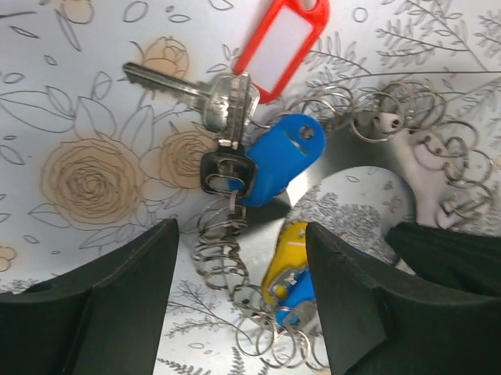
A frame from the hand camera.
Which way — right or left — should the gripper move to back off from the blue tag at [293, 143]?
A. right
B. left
B

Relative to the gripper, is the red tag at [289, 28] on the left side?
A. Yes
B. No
B

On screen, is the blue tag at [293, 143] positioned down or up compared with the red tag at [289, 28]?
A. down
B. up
A

